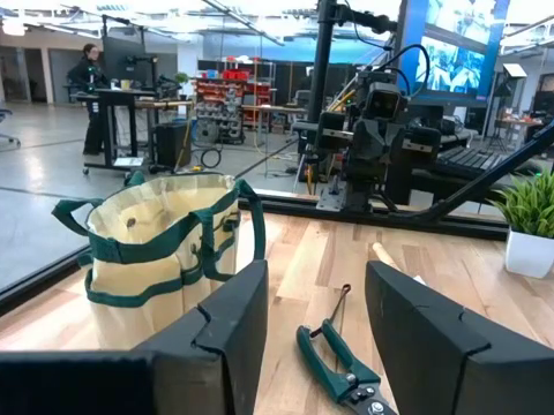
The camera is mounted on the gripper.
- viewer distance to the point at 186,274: 267mm.
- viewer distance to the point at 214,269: 290mm.
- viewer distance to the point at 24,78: 5025mm.
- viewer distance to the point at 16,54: 4911mm.
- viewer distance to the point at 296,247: 507mm.
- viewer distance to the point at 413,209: 625mm.
